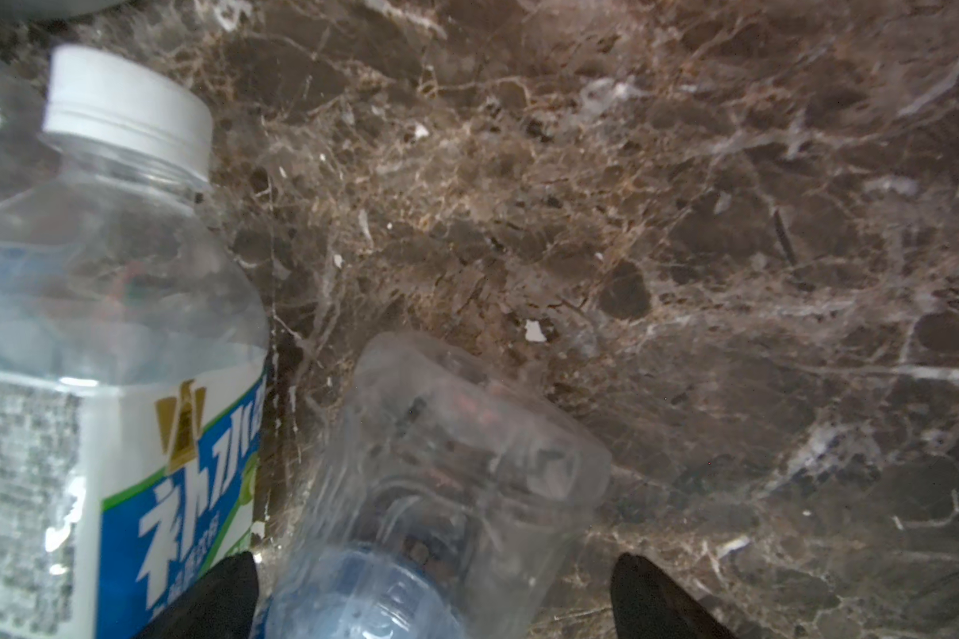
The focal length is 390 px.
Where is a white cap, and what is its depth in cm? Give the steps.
Position in the image: (115, 104)
Edges: (121, 146), (145, 68)
Span in pixels = √((145 - 121)² + (146 - 68)²) = 82 px
Actual span ≈ 1.6 cm
Depth = focal length · actual span / span in pixels = 390 · 1.6 / 82 = 7.6 cm
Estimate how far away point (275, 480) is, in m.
0.135
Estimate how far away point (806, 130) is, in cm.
11.5
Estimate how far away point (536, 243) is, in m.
0.122
